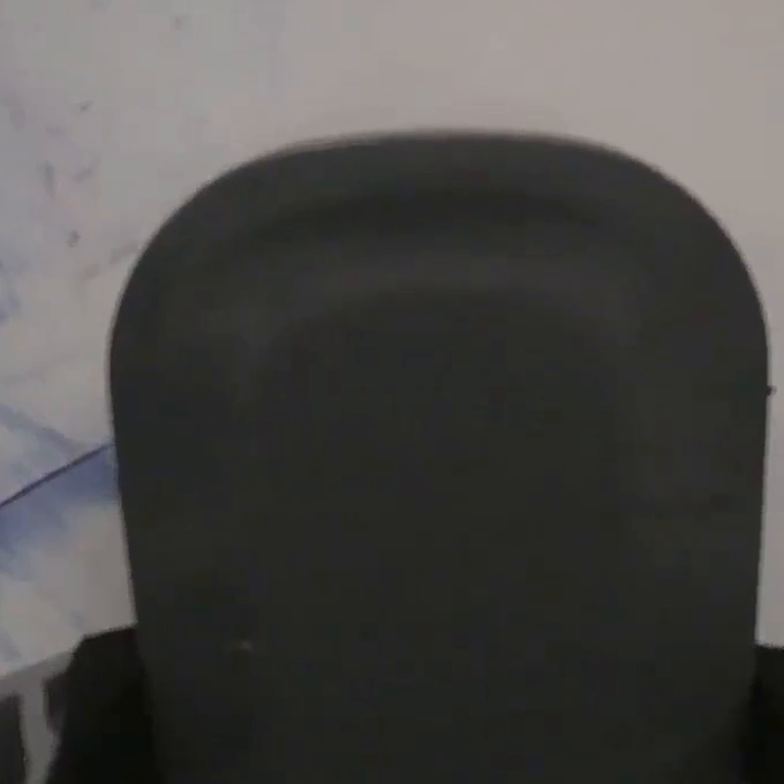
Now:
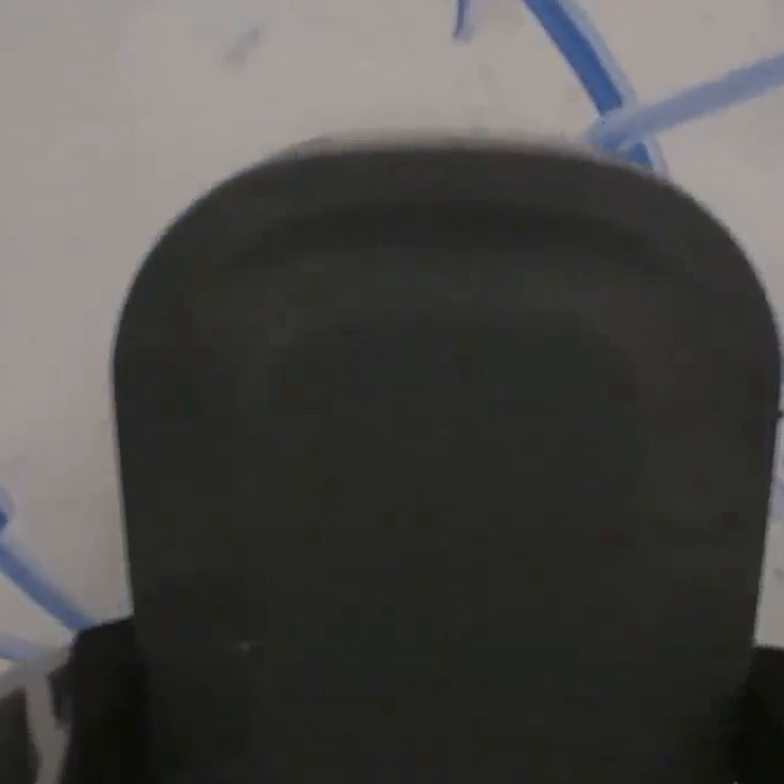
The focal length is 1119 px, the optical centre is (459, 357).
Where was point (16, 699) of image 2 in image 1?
on the gripper
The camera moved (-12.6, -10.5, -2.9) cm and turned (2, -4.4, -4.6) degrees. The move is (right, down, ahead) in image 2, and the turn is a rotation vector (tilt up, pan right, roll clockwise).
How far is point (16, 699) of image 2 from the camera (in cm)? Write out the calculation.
In image 1: it moves with the camera, so can't triangulate
Estimated depth ≈ 9.7 cm
